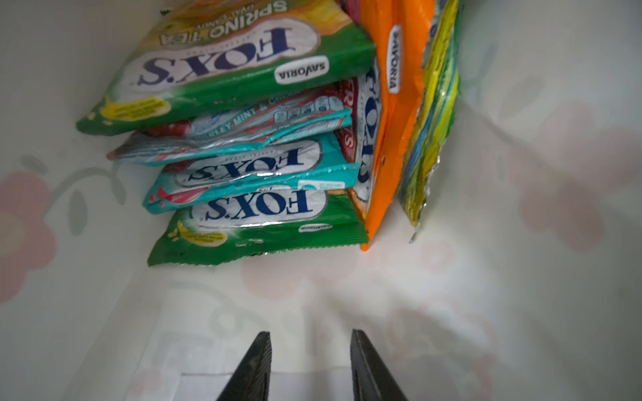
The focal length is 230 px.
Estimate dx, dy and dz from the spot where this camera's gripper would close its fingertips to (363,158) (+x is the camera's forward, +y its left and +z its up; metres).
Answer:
(0.060, -0.038, 0.087)

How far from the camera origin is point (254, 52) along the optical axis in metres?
0.124

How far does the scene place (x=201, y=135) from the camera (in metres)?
0.156

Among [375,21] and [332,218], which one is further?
[332,218]

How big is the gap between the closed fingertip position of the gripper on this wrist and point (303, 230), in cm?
8.4

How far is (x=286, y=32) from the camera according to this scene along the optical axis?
0.412 feet

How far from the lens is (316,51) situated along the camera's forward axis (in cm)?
11.8

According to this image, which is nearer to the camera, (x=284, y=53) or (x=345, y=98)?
(x=284, y=53)

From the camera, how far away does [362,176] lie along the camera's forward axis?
0.159m

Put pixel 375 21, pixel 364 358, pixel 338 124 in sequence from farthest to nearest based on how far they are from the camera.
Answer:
pixel 338 124, pixel 375 21, pixel 364 358

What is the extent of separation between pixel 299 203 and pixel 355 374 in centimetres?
10.5

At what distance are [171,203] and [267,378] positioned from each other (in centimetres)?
13.5

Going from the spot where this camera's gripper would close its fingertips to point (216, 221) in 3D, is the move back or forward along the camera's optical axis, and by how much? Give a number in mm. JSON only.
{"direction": "forward", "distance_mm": 79}

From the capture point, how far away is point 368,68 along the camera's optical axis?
4.84 inches

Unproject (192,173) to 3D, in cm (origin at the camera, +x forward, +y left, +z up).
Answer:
(16.9, 8.8, 3.0)

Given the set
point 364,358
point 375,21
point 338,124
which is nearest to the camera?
point 364,358

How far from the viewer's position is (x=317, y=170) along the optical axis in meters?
0.156

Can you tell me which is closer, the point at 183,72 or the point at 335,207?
the point at 183,72

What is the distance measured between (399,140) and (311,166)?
0.060 m

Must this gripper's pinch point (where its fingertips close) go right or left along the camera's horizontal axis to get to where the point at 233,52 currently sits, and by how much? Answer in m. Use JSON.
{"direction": "left", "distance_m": 0.042}

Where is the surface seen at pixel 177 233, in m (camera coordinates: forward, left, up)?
(0.177, 0.104, -0.013)

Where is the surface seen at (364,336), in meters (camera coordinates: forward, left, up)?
(0.082, -0.020, -0.041)

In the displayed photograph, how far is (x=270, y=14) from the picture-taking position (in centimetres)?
13.5

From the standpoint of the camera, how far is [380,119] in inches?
4.96

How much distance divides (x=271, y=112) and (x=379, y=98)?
72mm

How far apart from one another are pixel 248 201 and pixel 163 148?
63 millimetres

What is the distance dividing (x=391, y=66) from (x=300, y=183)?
8.2 cm
